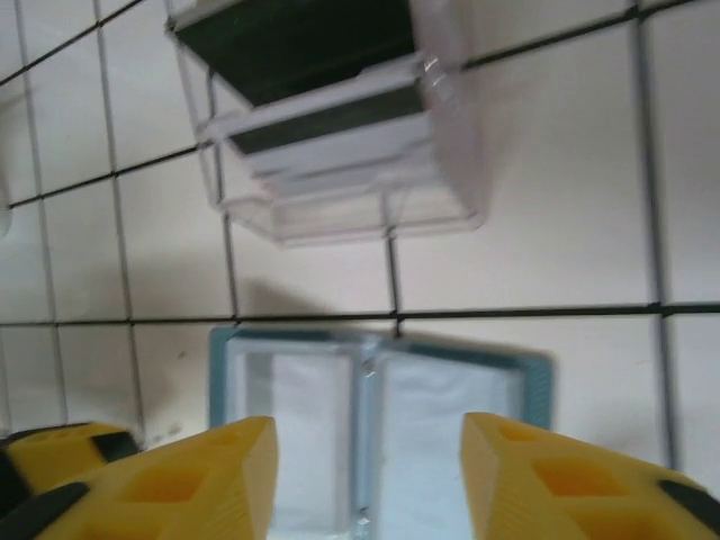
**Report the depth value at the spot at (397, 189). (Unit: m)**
0.18

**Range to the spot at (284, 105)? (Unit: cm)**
16

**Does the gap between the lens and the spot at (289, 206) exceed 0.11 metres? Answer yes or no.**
Yes.

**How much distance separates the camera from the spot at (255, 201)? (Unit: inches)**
9

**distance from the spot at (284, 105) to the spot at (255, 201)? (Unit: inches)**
3

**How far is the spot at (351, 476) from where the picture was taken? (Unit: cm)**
20

